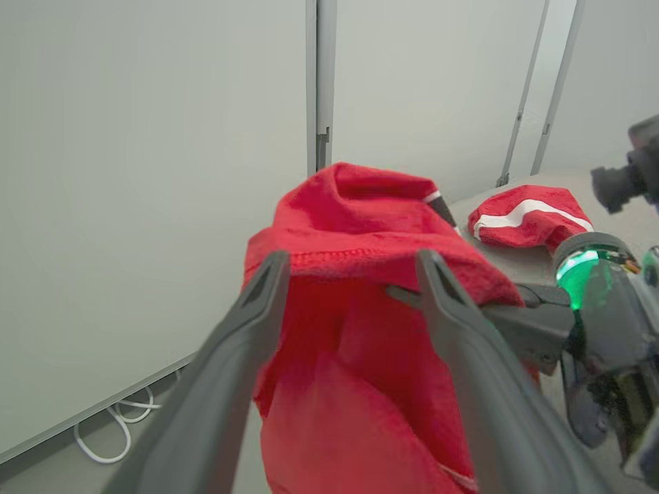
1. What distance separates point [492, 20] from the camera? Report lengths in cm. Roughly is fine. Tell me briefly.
The camera is separated from point [492, 20] by 98 cm.
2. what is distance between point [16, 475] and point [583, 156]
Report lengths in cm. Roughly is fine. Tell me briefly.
The segment joining point [16, 475] and point [583, 156] has a length of 183 cm.
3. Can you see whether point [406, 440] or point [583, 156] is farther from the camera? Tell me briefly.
Of point [406, 440] and point [583, 156], the one with the larger depth is point [583, 156].
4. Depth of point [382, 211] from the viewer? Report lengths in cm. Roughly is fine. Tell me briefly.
Point [382, 211] has a depth from the camera of 14 cm.
